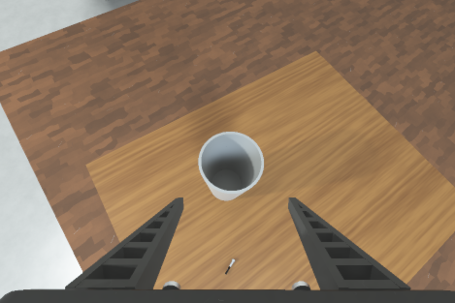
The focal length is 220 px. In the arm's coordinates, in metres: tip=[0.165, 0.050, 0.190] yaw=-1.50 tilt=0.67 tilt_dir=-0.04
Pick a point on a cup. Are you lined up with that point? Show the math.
Cup: at (230, 165)
Going straight down, the gripper lands at: (221, 226)
Error right in the image ~ 0.010 m
Error up in the image ~ 0.087 m
Image right, in the arm's axes = (cos(yaw), sin(yaw)) = (cos(-1.50), sin(-1.50)) = (0.071, -0.997)
Image up, in the arm's axes = (-sin(yaw), cos(yaw)) = (0.997, 0.071)
Move = error right * image right + error up * image up = 0.010 * (0.071, -0.997) + 0.087 * (0.997, 0.071) = (0.087, -0.004) m
Target = tip + move = (0.165, 0.050) + (0.087, -0.004) = (0.252, 0.046) m
Length of the move = sqrt(0.087**2 + (-0.004)**2) = 0.087 m
Lined up (within 0.02 m)? 0.087 >= 0.02, so no
